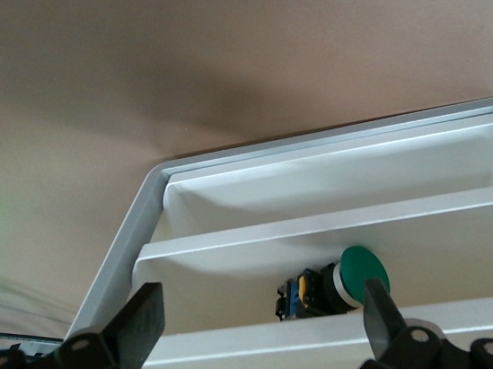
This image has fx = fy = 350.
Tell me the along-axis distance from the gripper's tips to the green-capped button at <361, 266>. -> 4.6 centimeters
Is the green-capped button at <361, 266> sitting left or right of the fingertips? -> right
